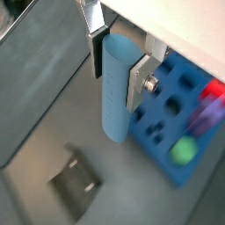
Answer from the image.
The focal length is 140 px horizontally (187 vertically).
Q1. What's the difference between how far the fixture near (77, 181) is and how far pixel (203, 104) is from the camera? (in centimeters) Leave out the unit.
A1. 13.9

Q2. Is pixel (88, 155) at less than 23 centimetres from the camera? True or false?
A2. False.

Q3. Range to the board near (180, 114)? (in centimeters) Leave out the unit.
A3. 36.5

